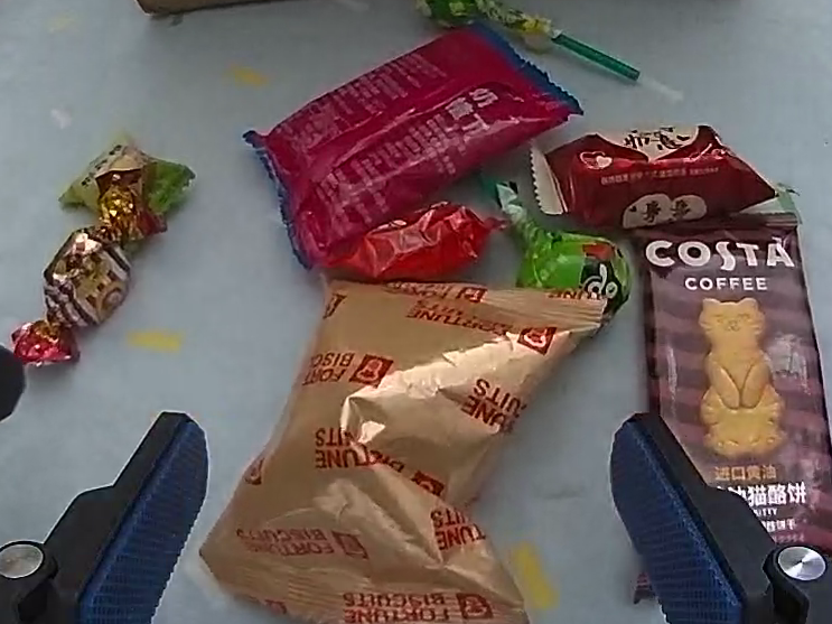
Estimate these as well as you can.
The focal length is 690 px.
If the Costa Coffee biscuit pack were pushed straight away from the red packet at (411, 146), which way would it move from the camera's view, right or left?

right

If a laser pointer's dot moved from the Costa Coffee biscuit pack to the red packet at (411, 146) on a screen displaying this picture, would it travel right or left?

left

